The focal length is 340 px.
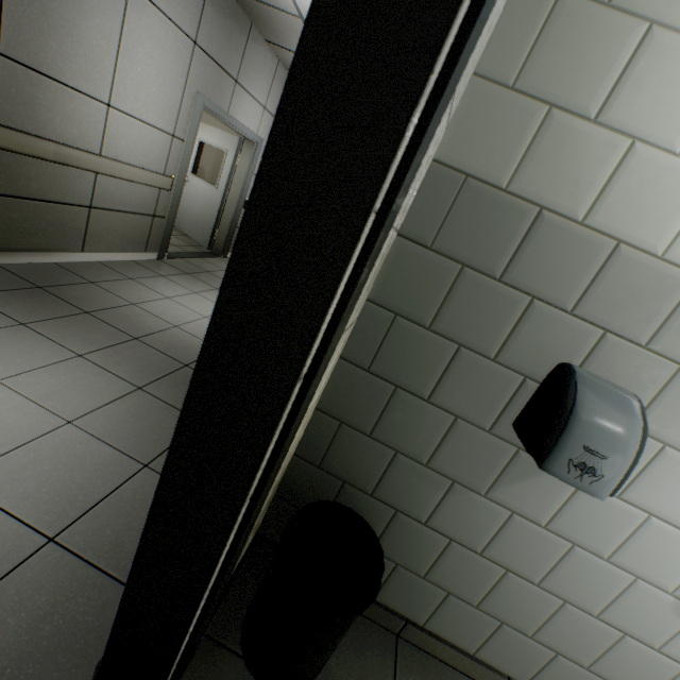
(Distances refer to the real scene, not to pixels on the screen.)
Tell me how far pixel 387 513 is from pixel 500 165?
138cm

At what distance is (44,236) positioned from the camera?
329 cm

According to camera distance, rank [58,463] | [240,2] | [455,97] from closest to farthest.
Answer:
[455,97] → [58,463] → [240,2]

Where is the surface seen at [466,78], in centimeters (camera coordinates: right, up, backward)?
(35, 71, -93)

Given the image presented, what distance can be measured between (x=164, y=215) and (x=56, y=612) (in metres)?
4.55

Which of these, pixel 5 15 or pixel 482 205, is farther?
pixel 5 15

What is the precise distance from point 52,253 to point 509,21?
4.18 m

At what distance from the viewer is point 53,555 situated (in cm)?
132

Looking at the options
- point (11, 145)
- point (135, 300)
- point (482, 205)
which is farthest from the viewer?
point (135, 300)

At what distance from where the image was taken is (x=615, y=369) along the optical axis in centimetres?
113

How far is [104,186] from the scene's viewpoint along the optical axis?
3631mm

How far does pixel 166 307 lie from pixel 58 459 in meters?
2.21

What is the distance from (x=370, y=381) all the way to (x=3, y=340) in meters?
2.48

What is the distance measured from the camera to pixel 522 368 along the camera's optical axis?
1.19 meters

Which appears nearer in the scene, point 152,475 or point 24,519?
point 24,519

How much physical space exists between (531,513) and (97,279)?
4.15m

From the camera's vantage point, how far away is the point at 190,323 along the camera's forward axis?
3.52 metres

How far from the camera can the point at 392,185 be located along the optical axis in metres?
0.57

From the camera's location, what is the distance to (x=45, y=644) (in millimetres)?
1102

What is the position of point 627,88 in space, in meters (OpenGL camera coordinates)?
(0.80, 0.70, -0.95)

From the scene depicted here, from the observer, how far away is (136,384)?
2371 millimetres

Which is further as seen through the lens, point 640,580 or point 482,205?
point 640,580

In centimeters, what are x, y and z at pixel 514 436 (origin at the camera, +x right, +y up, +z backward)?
(65, -35, -125)
